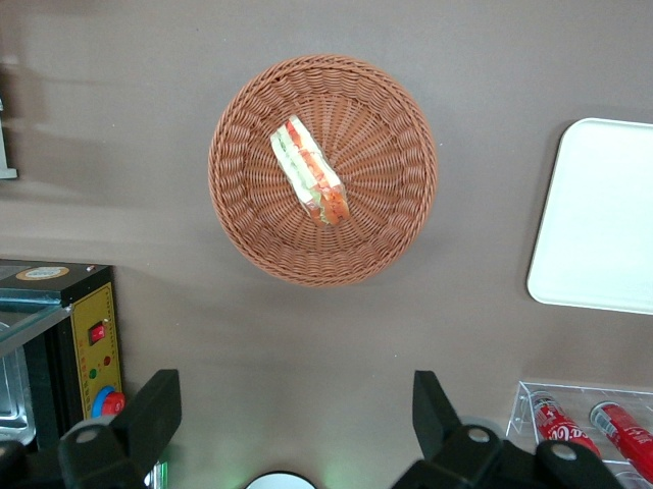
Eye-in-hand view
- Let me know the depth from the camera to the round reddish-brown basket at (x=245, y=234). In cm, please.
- ~54.2 cm.
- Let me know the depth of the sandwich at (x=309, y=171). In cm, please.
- ~45.7 cm.
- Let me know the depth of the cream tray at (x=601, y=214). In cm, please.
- ~55.8 cm.
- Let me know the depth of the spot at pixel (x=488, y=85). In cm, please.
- ~52.5 cm.
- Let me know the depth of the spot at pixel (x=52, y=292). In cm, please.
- ~48.1 cm.
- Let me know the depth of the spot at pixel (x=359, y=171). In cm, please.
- ~54.7 cm.
